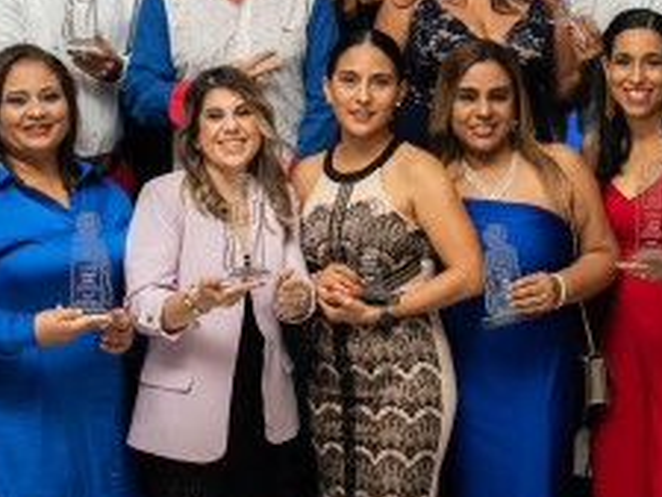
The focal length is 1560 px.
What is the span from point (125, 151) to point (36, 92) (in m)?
0.88

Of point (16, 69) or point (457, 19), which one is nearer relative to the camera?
point (16, 69)

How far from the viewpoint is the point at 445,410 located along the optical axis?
317 cm

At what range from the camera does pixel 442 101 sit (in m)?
3.25

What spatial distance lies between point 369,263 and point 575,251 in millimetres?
459

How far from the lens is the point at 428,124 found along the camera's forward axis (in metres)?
3.59

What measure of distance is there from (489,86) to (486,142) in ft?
0.38

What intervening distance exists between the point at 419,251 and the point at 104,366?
674 mm

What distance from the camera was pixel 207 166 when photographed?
3.15 m

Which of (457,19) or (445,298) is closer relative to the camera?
(445,298)

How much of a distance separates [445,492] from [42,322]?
1.03 meters

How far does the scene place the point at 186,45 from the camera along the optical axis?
3.59m

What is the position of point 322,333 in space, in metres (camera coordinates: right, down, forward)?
(-0.02, 0.17, 3.19)

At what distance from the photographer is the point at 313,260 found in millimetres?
3172

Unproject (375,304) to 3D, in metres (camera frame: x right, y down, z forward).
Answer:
(0.09, 0.11, 3.07)

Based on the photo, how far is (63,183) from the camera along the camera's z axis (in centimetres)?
314

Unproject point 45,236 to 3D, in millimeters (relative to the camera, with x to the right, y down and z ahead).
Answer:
(-563, -23, 3051)

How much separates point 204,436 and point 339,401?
296 millimetres

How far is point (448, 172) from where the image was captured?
3281 mm

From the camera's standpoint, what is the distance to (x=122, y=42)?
3799 mm
